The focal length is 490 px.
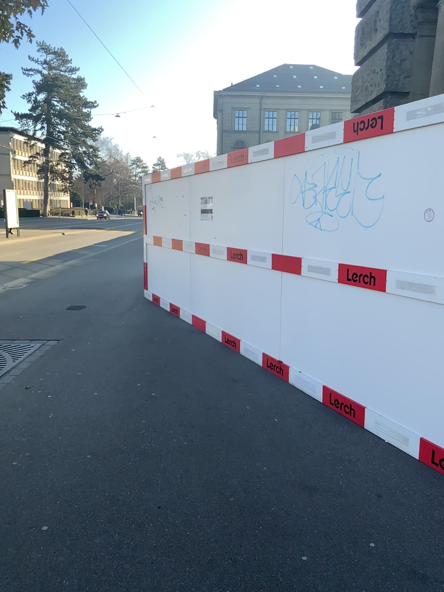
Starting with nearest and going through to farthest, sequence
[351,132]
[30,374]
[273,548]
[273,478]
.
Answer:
[273,548] < [273,478] < [351,132] < [30,374]

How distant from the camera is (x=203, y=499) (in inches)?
102

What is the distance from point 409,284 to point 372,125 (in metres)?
1.07

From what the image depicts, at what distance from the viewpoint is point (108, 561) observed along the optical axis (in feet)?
6.98

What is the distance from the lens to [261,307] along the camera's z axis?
481cm

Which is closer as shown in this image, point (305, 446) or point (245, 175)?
point (305, 446)

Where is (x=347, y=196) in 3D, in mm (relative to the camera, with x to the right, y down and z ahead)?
(900, -665, 3518)

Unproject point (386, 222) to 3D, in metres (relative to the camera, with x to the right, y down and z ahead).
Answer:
(1.06, -0.43, 3.15)

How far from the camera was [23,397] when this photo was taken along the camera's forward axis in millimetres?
4055

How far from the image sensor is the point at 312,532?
7.60ft

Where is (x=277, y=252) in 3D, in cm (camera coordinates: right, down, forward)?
(51, -34, 447)

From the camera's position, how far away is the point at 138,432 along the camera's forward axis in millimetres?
3418

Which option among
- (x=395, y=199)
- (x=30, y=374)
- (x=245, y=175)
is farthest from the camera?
(x=245, y=175)

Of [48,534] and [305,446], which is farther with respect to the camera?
[305,446]

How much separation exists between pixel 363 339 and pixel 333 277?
541 mm

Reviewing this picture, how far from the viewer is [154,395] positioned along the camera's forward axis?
4066 millimetres

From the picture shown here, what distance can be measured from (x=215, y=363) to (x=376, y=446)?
6.41 feet

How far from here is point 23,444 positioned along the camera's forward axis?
3.27 meters

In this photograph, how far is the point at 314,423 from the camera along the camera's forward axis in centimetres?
357

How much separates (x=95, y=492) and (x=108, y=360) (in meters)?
2.26

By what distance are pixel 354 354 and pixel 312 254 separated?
89 centimetres

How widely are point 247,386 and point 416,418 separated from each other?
1.60 metres

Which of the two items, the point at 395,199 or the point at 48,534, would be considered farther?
the point at 395,199
